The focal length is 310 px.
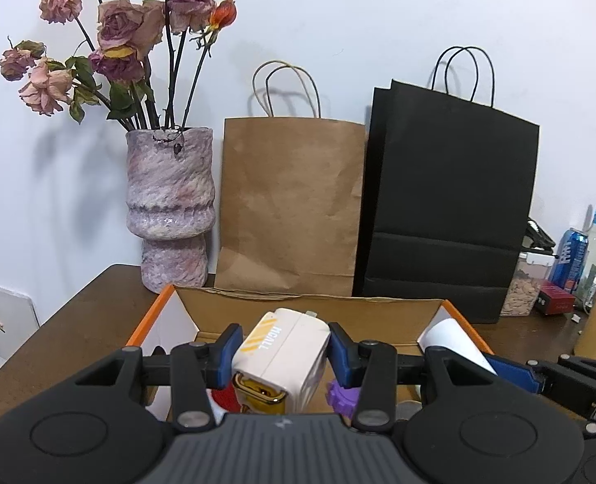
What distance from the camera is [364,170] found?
42.2cm

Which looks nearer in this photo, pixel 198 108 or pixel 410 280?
pixel 410 280

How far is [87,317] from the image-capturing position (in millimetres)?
338

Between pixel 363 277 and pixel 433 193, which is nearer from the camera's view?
pixel 433 193

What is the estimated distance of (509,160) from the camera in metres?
0.35

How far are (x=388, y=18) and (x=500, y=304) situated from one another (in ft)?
1.62

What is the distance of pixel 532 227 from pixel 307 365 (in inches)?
18.98

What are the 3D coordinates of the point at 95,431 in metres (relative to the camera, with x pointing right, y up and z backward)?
(-0.041, -0.039, -0.044)

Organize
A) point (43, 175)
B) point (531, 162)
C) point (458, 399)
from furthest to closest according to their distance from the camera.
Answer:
point (43, 175), point (531, 162), point (458, 399)

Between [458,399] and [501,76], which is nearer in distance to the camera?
[458,399]

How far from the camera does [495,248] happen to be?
0.39m

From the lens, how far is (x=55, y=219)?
1.645 feet

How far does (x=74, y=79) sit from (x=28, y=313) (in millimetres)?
650

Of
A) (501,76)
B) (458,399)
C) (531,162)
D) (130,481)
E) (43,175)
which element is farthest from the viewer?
(43,175)

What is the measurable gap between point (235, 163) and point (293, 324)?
1.130 ft

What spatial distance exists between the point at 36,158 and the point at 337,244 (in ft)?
2.08

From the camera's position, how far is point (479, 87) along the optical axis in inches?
16.33

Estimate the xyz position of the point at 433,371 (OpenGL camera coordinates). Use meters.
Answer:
(0.041, -0.039, -0.080)

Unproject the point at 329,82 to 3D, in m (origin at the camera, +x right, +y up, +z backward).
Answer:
(0.050, 0.246, -0.427)

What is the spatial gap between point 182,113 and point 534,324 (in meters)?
0.71

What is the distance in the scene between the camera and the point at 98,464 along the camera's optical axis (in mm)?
35

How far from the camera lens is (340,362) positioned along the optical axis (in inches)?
4.40

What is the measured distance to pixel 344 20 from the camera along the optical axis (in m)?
0.39
